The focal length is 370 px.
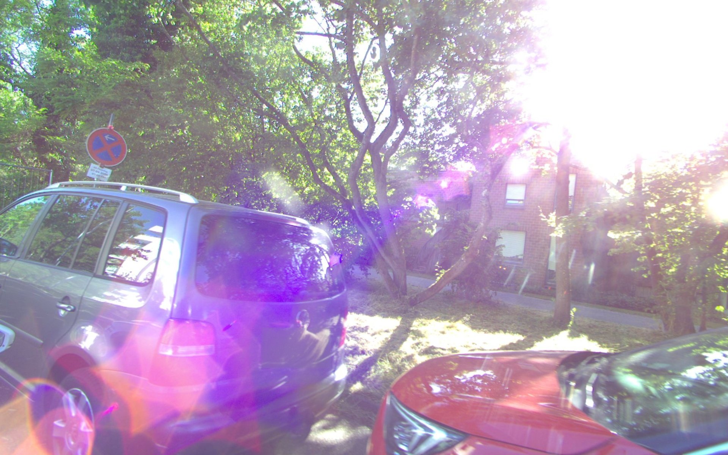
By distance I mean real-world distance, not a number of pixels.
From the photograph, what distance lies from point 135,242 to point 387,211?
5927 millimetres

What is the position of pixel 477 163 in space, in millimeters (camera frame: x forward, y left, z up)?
(9334, -2806, 1781)

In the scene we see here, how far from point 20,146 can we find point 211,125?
907cm

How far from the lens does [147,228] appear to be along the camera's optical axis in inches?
82.2

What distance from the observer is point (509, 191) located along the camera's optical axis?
61.5 feet

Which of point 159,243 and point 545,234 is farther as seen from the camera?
point 545,234

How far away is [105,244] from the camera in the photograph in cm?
218

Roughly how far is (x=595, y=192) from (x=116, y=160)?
1794 cm

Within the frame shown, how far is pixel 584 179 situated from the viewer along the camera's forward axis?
17061mm

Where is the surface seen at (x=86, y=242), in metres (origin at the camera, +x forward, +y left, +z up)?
(2.33, 1.74, -0.03)

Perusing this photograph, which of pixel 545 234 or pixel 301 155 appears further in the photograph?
pixel 545 234

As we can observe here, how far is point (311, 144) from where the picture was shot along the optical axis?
826 cm

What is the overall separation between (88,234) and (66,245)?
0.61 ft

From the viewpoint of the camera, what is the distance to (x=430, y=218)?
10.1 meters

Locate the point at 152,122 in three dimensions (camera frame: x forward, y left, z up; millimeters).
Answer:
(6318, 3592, 1871)

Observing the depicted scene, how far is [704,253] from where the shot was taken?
302 inches

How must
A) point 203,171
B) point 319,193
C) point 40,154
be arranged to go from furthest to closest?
point 40,154
point 319,193
point 203,171

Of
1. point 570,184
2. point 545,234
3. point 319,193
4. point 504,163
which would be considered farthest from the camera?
point 545,234

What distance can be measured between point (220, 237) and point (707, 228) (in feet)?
30.1

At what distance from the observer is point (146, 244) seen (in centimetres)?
211

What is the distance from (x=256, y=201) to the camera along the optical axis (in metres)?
7.67

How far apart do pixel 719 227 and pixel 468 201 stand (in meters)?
13.8

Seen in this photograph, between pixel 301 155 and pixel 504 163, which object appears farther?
pixel 301 155
